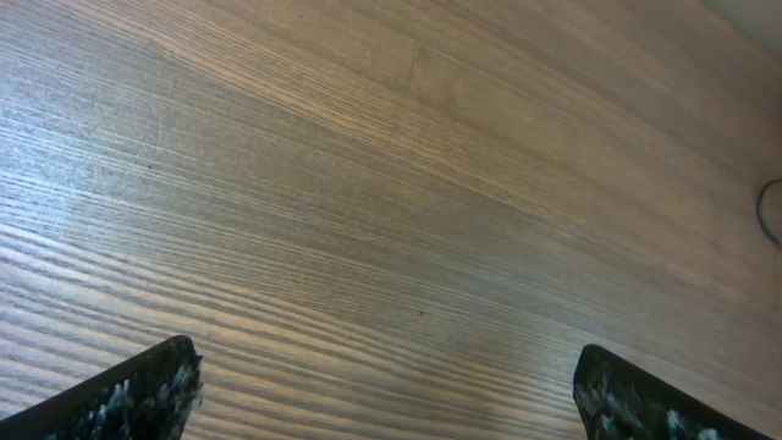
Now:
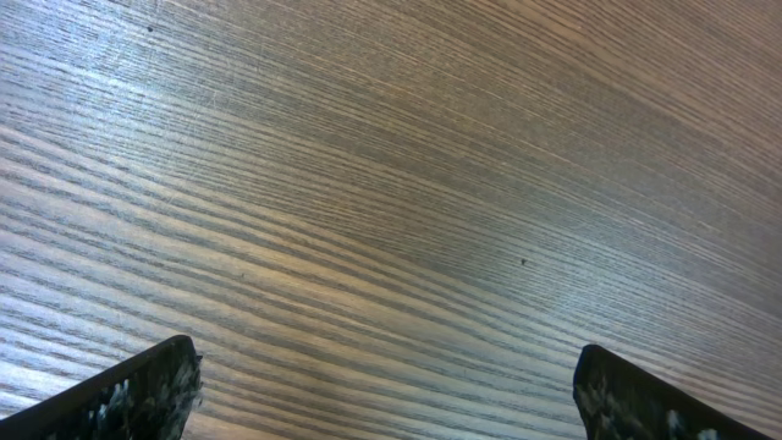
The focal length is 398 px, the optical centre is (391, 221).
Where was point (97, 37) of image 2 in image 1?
[112, 173]
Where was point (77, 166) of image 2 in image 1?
[89, 261]
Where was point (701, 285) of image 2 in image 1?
[557, 322]
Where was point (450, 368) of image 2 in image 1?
[374, 401]
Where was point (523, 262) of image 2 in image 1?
[421, 313]
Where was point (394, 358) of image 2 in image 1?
[329, 395]
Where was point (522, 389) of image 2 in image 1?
[433, 415]
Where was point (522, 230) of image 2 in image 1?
[417, 289]
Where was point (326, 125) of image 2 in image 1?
[271, 223]
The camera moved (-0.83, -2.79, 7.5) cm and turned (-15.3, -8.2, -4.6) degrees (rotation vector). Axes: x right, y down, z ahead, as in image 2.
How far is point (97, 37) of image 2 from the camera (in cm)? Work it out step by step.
In image 1: (112, 173)
Lens distortion: small
Corrected for the turn = (112, 173) rotated by (15.3, 8.2, 4.6) degrees = (182, 48)
Parallax in x = 182 - 97 = 85 px
Pixels from centre = 182 - 391 = -209 px
Depth = (focal length * move right - pixels from centre * move ahead) / parallax = (398 * (-0.83) - (-209) * 7.5) / 85 = (-330.34 - (-1567.5)) / 85 = 1237.16 / 85 = 14.6 cm
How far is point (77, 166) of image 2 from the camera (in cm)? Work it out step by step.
In image 1: (89, 261)
Lens distortion: small
Corrected for the turn = (89, 261) rotated by (15.3, 8.2, 4.6) degrees = (169, 135)
Parallax in x = 169 - 77 = 92 px
Pixels from centre = 169 - 391 = -222 px
Depth = (focal length * move right - pixels from centre * move ahead) / parallax = (398 * (-0.83) - (-222) * 7.5) / 92 = (-330.34 - (-1665)) / 92 = 1334.66 / 92 = 14.5 cm
